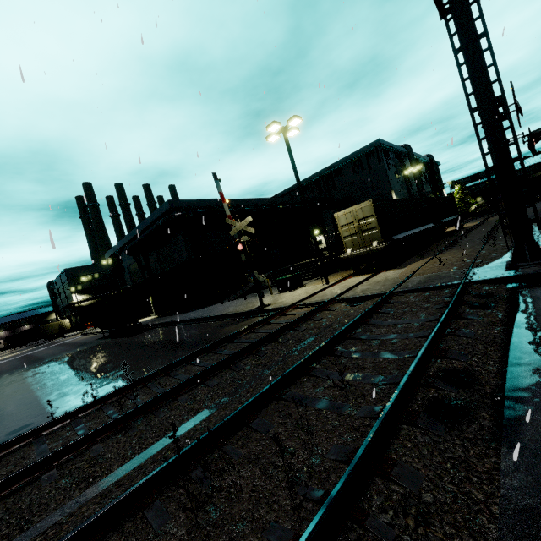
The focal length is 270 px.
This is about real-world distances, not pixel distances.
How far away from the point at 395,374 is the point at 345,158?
148 ft

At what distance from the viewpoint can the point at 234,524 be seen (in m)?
2.52

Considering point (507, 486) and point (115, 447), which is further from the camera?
point (115, 447)

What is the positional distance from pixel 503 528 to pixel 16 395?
16471 mm

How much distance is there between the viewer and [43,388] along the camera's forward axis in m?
11.5

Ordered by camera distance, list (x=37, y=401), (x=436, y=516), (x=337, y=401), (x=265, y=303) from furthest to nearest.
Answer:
(x=265, y=303) → (x=37, y=401) → (x=337, y=401) → (x=436, y=516)

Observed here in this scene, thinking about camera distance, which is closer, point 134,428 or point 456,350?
point 456,350

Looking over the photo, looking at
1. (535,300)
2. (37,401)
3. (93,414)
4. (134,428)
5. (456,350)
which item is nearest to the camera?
(456,350)

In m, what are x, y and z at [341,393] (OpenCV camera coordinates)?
(1.12, 1.92, 4.23)

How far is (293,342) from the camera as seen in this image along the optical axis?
25.3ft

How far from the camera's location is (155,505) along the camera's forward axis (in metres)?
2.95

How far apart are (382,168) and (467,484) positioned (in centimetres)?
4485

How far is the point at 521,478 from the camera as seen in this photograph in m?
2.28

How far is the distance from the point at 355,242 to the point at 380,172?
98.3ft

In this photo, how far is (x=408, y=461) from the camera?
8.68 feet

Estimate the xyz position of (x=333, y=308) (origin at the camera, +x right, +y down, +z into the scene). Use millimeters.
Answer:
(2355, 1407, 10117)

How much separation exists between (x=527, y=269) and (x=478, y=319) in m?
3.57

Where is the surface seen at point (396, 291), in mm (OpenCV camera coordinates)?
(4322, 713, 9312)

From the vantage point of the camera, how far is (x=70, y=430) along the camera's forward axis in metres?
5.86

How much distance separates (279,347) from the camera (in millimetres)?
7578

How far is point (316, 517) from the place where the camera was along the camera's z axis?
2.10 metres

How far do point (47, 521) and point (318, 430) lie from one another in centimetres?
361
